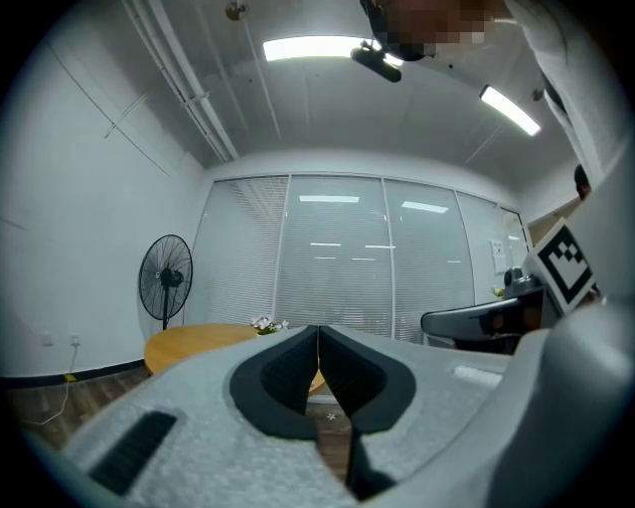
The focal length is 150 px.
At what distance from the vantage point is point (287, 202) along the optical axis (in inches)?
63.78

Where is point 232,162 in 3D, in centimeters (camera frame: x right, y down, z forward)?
(-122.4, -132.5, 182.6)

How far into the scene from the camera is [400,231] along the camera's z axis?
4.895 ft

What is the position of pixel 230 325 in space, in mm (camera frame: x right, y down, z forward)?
(-687, 572, 1050)

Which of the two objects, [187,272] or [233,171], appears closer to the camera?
[187,272]

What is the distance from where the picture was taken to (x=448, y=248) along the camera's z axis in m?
1.426

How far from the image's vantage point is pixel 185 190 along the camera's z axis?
1492 millimetres

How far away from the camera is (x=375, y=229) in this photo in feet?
4.948

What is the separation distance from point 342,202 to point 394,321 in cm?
131.9

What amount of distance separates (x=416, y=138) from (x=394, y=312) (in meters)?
2.696

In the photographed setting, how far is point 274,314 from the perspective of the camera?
131.0cm

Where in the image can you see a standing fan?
(164, 281)

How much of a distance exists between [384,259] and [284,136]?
222.3 centimetres

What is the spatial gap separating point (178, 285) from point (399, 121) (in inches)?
145.90

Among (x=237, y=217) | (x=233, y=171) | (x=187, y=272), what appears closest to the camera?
(x=187, y=272)

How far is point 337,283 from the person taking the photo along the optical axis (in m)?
1.387

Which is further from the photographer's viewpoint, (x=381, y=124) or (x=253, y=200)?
(x=381, y=124)

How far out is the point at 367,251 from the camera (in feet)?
4.768
